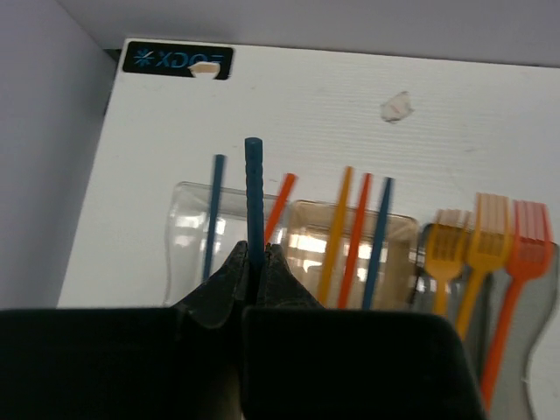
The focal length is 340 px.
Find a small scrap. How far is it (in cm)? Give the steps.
Position in the image: (395, 105)
Endpoints: (381, 116), (410, 101)
Apparent span = √((410 − 381)² + (116 − 101)²) = 33 px
Physical span ≈ 2.9 cm
Distance = focal length × physical span / apparent span = 340 × 2.9 / 33 = 29.9 cm
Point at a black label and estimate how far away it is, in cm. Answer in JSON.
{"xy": [177, 61], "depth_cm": 32.9}
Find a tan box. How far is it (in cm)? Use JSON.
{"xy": [306, 237], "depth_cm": 26.9}
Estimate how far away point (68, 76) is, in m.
0.33
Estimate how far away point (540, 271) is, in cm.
20.1
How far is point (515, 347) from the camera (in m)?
0.24
